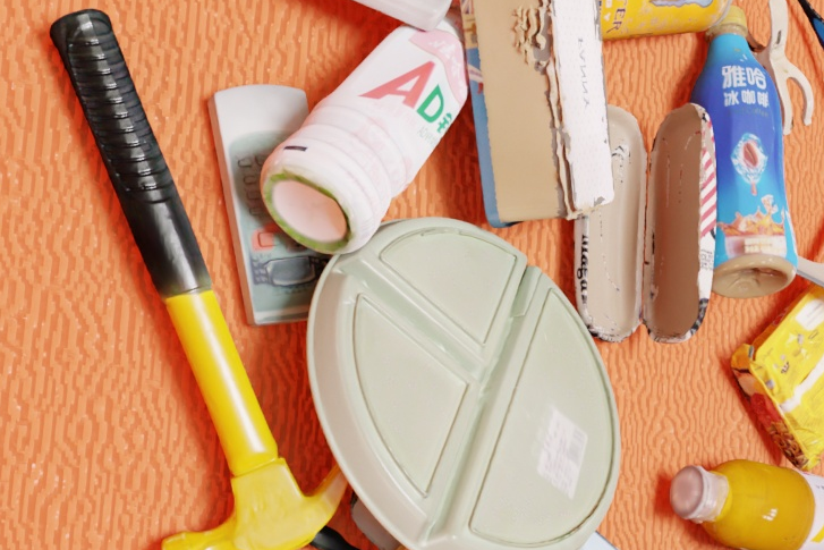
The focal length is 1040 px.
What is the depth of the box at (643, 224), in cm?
69.6
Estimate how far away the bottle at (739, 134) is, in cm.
73.7
